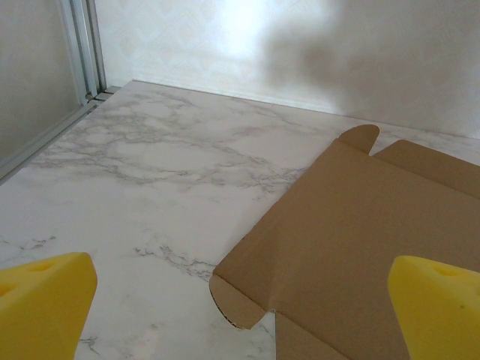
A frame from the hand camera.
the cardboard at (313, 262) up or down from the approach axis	down
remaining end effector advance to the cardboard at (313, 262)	11 centimetres
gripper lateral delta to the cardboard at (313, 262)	6 centimetres to the right
